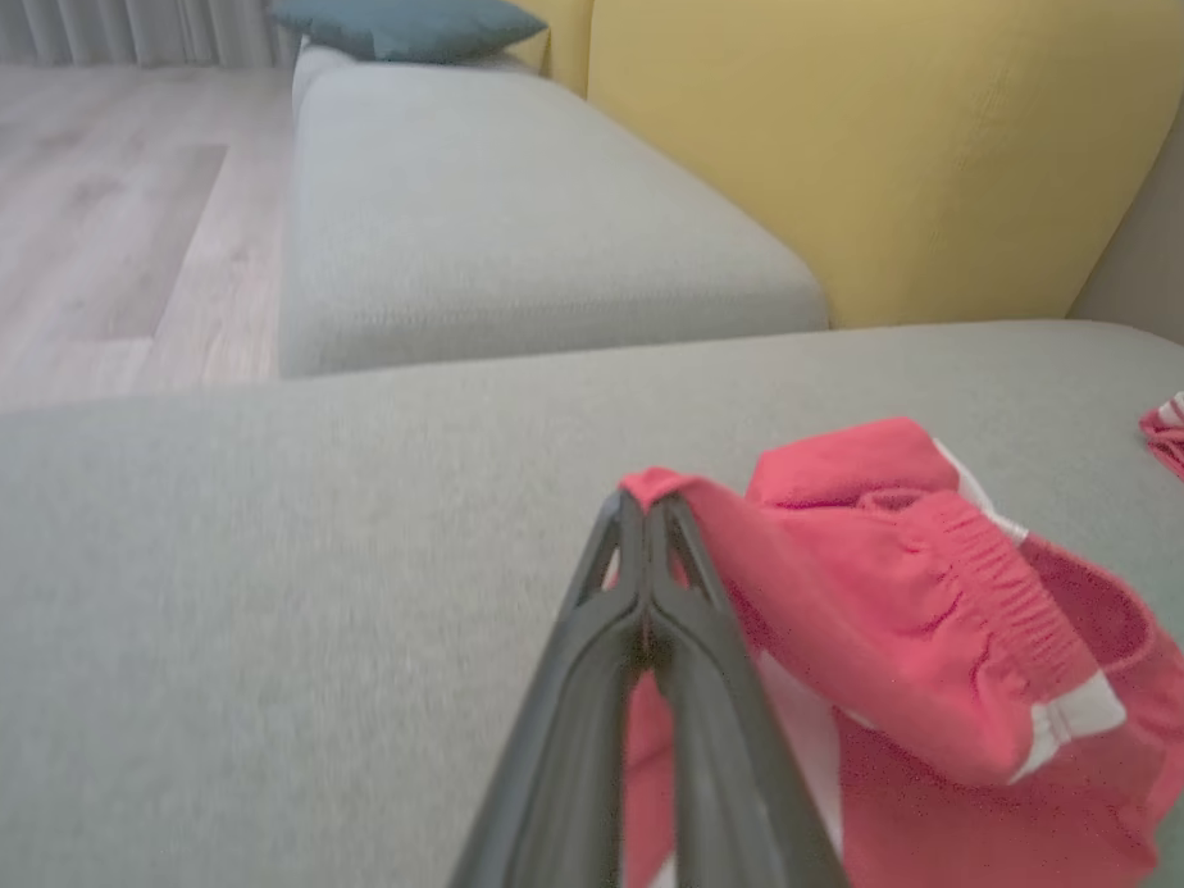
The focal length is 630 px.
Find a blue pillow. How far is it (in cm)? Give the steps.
Location: (427, 21)
Edge pixels: (272, 13), (544, 25)
Apparent size = sqrt((544 - 272)^2 + (25 - 13)^2) = 272 px
Actual size: about 63.3 cm
Depth = focal length * actual size / apparent size = 630 * 63.3 / 272 = 146.6 cm
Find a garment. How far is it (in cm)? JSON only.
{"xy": [974, 668], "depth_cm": 14.6}
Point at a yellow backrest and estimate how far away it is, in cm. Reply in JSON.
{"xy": [923, 108], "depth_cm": 61.0}
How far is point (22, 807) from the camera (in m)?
0.179
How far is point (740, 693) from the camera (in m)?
0.067
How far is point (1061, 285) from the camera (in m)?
0.732
